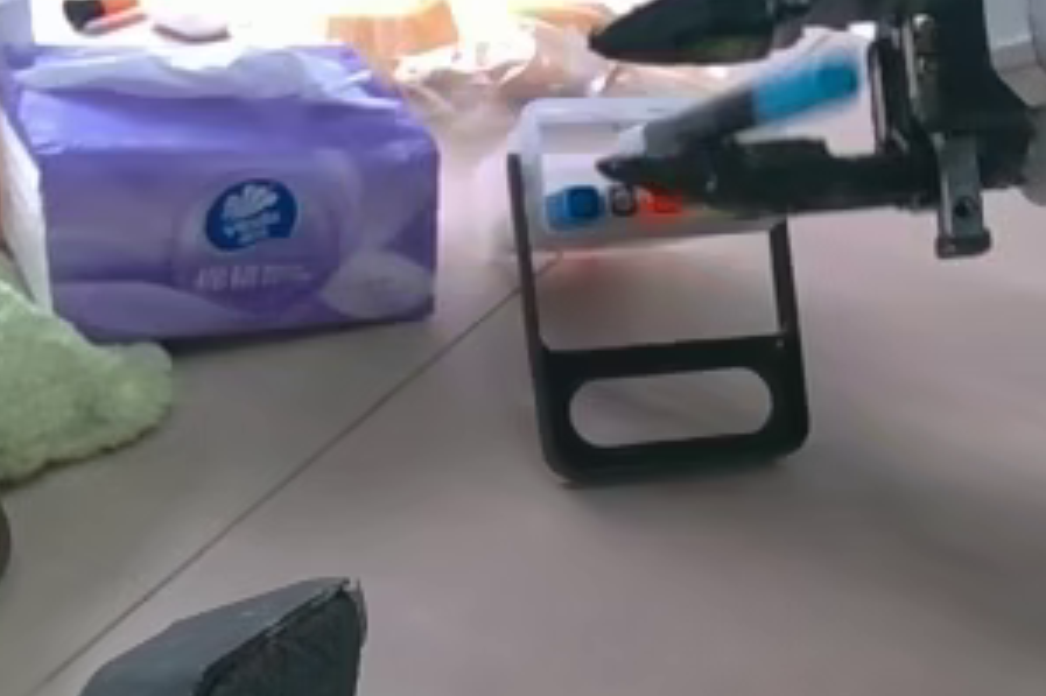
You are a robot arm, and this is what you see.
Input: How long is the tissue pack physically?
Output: 12.4 cm
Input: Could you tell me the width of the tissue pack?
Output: 8.3 cm
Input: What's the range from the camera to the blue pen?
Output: 33.6 cm
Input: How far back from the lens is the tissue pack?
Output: 38.0 cm
